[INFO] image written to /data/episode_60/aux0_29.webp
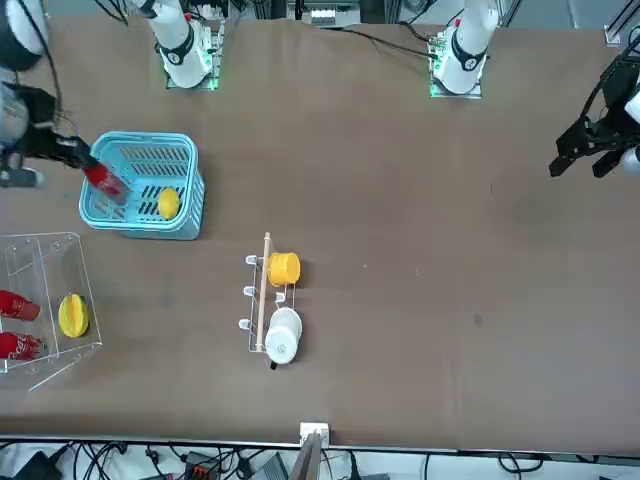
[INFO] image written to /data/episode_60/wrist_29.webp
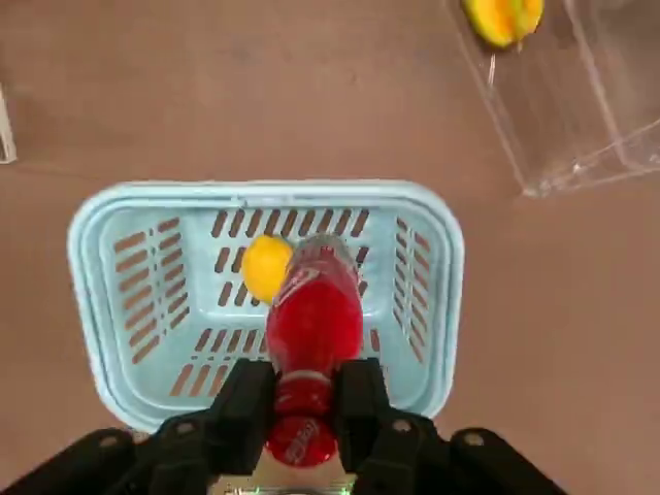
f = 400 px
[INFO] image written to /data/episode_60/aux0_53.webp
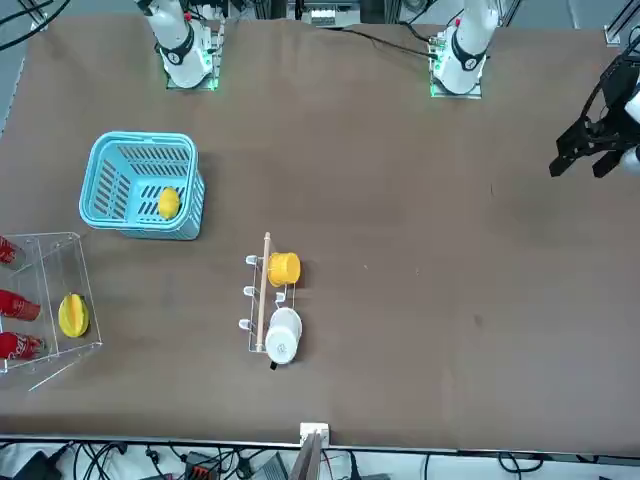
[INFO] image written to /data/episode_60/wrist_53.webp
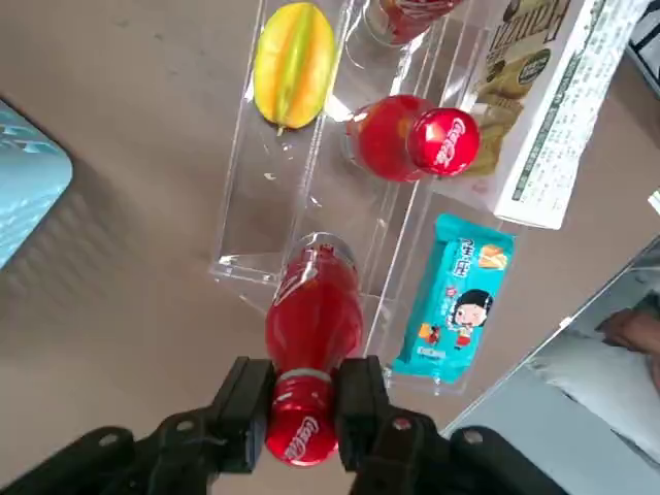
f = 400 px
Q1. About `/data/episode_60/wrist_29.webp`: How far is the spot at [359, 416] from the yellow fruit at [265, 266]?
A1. 35.5 cm.

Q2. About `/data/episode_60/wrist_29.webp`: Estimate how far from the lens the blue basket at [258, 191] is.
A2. 30.6 cm.

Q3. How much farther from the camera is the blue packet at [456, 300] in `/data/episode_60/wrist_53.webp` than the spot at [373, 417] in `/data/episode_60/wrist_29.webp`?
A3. 15.7 cm.

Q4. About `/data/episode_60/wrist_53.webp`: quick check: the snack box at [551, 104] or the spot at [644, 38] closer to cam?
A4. The snack box at [551, 104].

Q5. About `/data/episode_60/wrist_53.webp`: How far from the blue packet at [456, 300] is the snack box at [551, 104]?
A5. 13.4 cm.

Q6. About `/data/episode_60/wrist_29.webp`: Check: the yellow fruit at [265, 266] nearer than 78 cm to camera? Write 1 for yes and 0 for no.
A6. 1

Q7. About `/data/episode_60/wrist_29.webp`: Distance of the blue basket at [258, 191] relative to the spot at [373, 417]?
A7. 22.8 cm.

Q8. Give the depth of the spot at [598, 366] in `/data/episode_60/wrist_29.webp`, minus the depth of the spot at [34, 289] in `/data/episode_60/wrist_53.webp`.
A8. 12.3 cm.

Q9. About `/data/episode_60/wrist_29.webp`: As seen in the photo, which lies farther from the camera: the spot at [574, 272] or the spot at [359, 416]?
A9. The spot at [574, 272].

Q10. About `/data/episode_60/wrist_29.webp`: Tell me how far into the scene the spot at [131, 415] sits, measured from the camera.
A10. 36.5 cm.

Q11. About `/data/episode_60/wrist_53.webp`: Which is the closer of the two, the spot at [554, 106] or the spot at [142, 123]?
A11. The spot at [554, 106].

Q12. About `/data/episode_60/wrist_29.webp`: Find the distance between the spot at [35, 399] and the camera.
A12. 56.8 cm.

